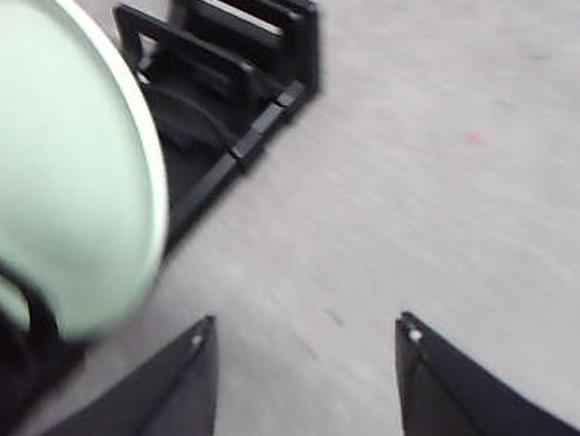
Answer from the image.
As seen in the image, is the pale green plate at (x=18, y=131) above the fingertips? yes
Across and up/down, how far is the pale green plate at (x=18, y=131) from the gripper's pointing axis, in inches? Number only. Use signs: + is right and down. [-6, 1]
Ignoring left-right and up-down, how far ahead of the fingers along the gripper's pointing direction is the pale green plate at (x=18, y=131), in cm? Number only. 25
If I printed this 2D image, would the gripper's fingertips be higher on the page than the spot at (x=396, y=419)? yes
